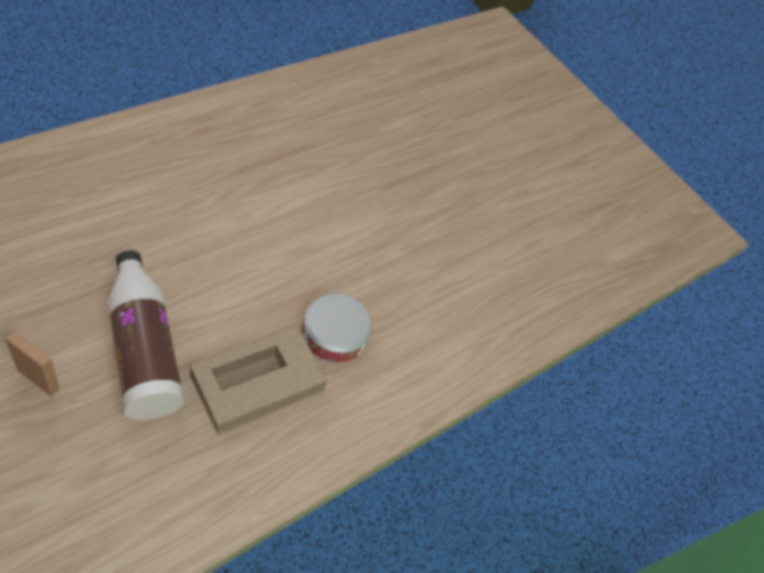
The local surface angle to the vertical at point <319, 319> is 90°.
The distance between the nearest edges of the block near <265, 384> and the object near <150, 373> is 15 mm.
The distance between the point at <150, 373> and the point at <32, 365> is 121 mm.
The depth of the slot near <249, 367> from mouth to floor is 26 mm.
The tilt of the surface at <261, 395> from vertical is 89°.
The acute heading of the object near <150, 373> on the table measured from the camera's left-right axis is 72°.
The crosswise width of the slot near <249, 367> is 30 mm.
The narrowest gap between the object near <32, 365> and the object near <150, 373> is 63 mm.
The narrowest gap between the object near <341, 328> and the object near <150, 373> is 157 mm.
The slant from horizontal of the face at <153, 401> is 89°.
